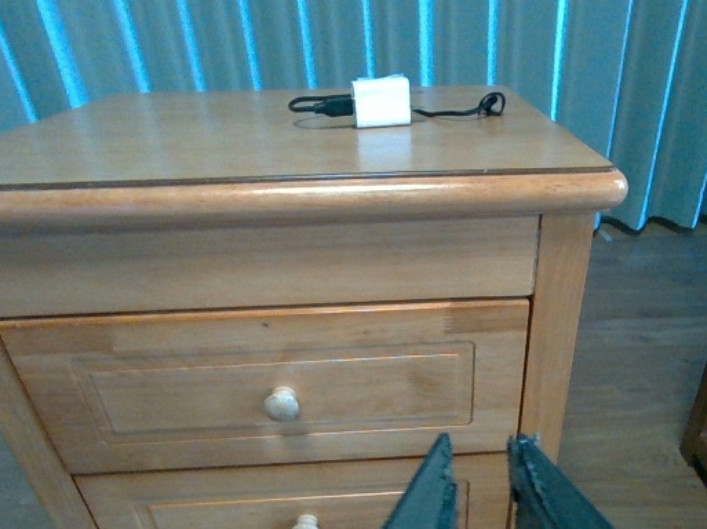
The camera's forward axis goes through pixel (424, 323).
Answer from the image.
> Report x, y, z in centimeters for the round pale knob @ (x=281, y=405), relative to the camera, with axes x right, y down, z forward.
(-10.5, 6.0, 40.0)
